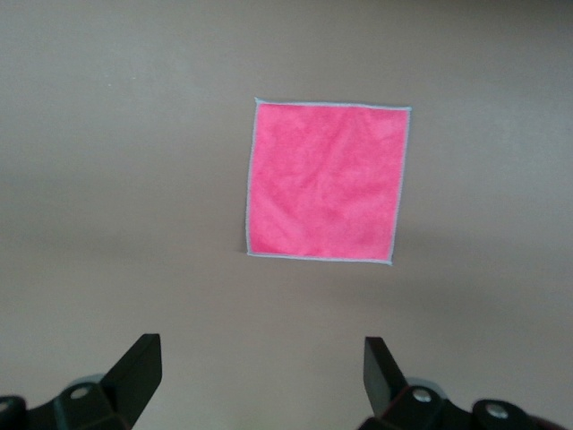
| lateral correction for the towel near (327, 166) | right |
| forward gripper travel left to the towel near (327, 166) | 37 cm |
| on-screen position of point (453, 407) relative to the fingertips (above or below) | below |
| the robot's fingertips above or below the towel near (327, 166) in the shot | below |
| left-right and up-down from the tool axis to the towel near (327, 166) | right: 7 cm / up: 9 cm |
